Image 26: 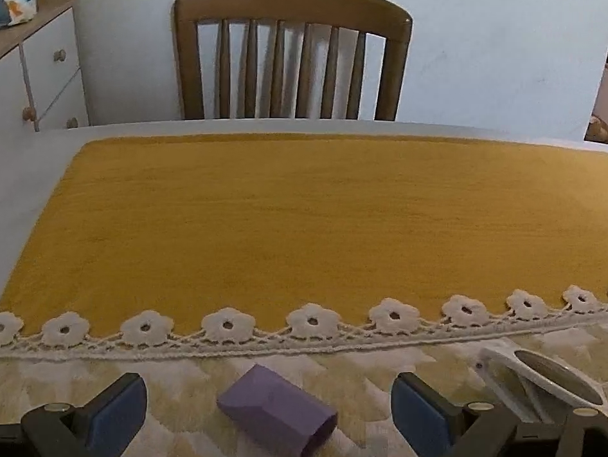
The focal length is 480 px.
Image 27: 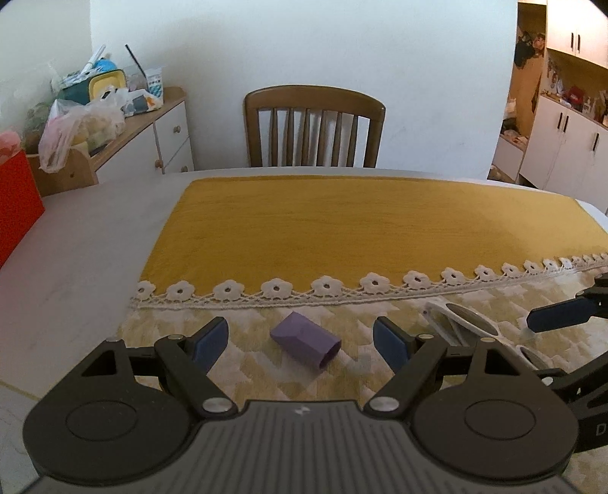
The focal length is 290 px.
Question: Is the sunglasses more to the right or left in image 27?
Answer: right

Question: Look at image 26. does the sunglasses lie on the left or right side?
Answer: right

